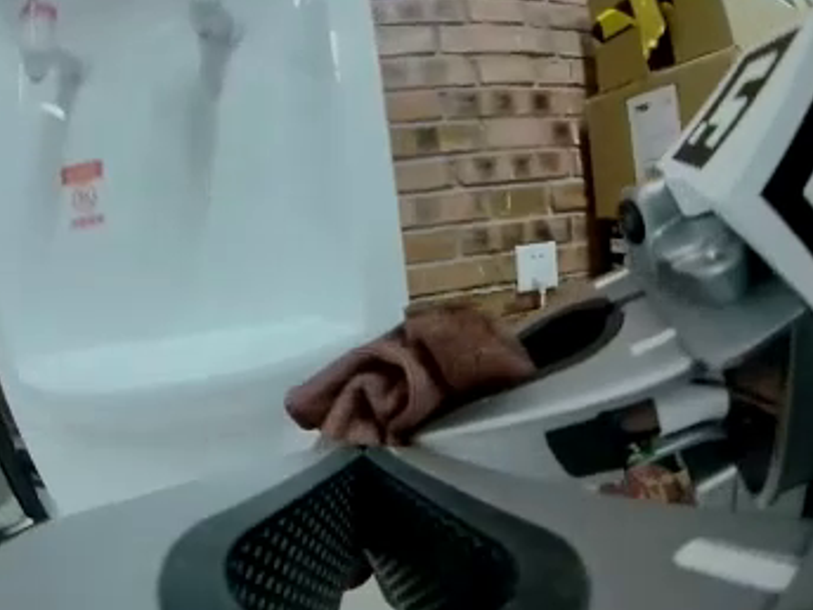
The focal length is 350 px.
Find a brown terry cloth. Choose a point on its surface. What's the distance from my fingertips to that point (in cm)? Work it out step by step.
Where the fingertips would meet: pixel (382, 432), depth ≈ 11.0 cm
Brown terry cloth: pixel (445, 358), depth ≈ 11.9 cm
Ahead = object depth - fingertip depth = 11.9 - 11.0 = 0.9 cm
Right of the fingertips ≈ 2.2 cm
Down from the fingertips ≈ -2.3 cm
Distance = √(ahead² + right² + down²) = √(0.9² + 2.2² + (-2.3)²) = 3.3 cm
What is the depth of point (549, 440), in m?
0.087
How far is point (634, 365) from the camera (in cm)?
7.7
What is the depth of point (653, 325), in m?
0.085
